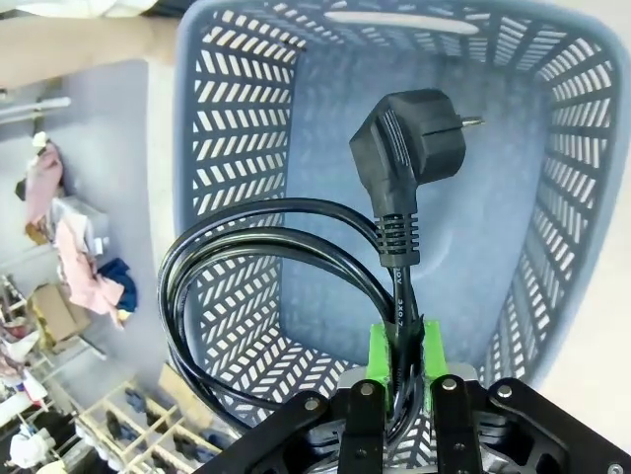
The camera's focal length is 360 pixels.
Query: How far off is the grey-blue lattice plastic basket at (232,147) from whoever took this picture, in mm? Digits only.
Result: 231
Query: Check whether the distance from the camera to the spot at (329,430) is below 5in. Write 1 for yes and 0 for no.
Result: 1
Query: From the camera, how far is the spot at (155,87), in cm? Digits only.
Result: 151.0
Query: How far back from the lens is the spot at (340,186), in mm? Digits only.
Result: 288
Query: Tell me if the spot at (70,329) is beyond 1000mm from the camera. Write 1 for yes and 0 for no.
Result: 1
